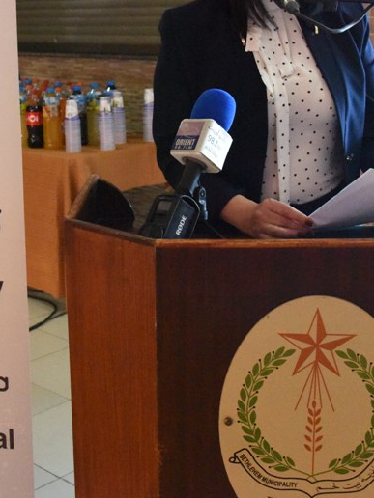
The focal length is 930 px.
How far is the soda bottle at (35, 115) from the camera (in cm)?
469.2
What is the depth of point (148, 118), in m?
4.767
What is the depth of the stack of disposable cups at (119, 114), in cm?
458.0
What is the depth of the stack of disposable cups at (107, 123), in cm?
443.0
